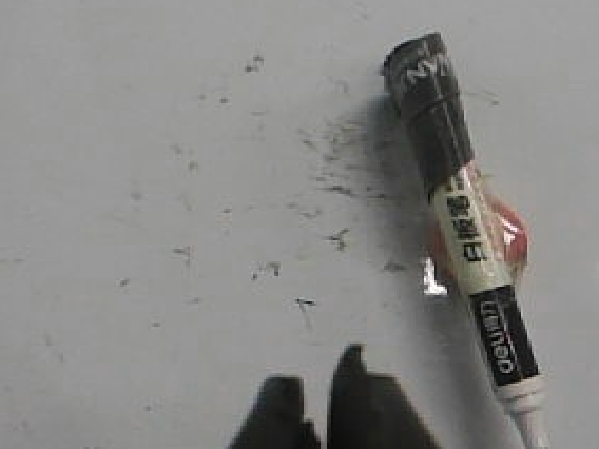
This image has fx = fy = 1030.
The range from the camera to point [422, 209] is 0.34 m.
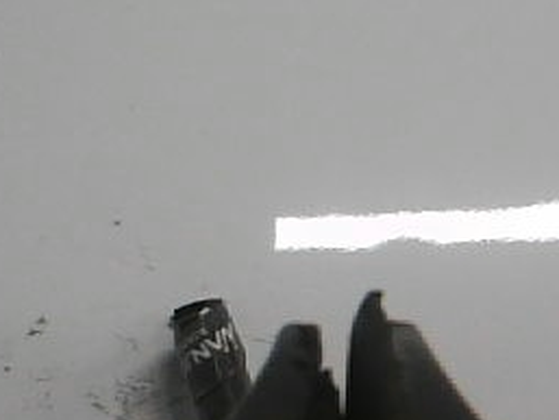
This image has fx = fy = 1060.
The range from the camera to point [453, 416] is 0.10 m.
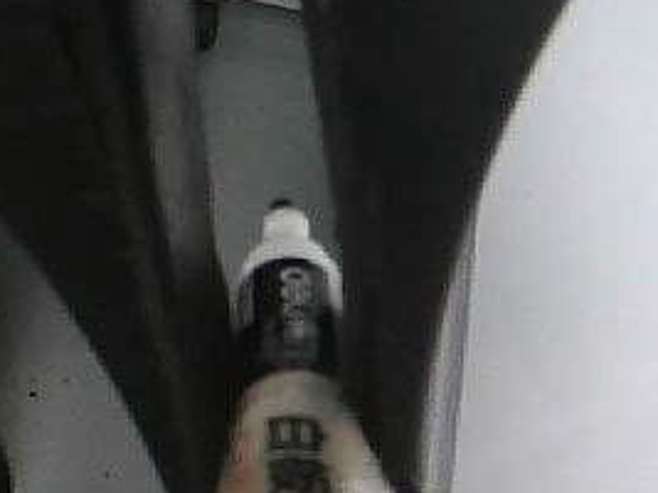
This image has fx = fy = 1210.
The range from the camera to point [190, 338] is 0.13 m.
